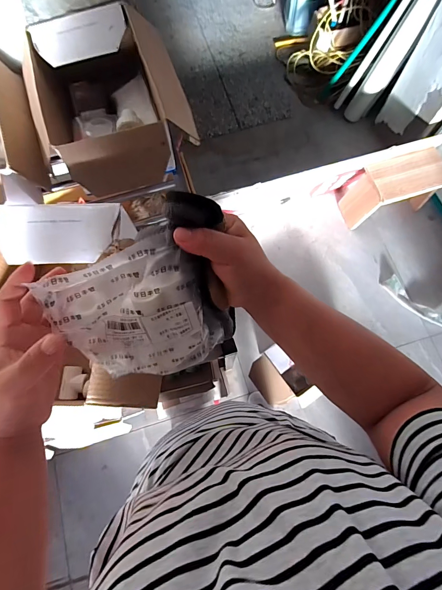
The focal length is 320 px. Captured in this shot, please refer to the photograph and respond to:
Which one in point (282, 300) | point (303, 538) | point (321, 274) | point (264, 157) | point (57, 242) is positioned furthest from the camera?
point (264, 157)

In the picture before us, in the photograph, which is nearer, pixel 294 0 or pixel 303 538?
pixel 303 538

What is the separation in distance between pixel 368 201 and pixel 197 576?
1.429 metres

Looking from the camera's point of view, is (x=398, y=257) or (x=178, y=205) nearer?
(x=178, y=205)

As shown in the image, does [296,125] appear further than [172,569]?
Yes

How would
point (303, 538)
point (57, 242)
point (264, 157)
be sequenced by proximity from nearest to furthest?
point (303, 538) < point (57, 242) < point (264, 157)

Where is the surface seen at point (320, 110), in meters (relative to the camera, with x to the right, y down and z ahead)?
(0.546, -1.021, 1.727)

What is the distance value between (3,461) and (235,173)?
1571mm

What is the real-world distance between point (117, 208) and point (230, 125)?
146.6 centimetres

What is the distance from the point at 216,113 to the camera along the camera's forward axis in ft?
5.712

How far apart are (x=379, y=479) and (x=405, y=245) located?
1503 mm

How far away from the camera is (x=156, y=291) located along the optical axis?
0.291m

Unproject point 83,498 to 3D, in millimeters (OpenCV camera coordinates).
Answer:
(-490, 720, 1169)

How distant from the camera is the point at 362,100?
1.552 meters

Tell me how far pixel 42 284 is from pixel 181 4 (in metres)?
2.575

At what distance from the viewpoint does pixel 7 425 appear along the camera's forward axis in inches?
10.38

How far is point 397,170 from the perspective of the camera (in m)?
1.261

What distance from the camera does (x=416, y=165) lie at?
1267 mm

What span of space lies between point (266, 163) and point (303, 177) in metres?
0.250

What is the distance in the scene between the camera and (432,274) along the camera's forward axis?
145.2cm

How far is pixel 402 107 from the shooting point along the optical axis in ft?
4.694

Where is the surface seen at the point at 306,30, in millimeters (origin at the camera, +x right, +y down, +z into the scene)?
(499, -1555, 1818)

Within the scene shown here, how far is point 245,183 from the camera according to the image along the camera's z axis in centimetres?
160.4
